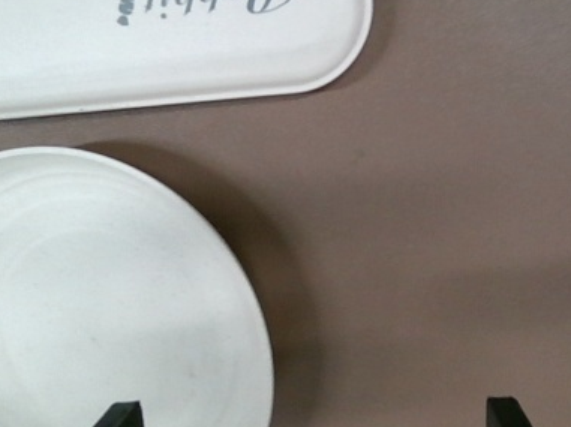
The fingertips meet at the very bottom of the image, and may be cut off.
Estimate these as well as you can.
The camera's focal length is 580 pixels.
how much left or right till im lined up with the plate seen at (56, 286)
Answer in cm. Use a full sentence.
The sideways correction needed to align the end effector with the plate seen at (56, 286) is 13.5 cm left.
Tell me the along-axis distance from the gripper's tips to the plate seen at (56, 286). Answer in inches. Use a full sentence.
Moving straight along its axis, the tool tip reaches the level of the plate seen at (56, 286) after 4.8 in.
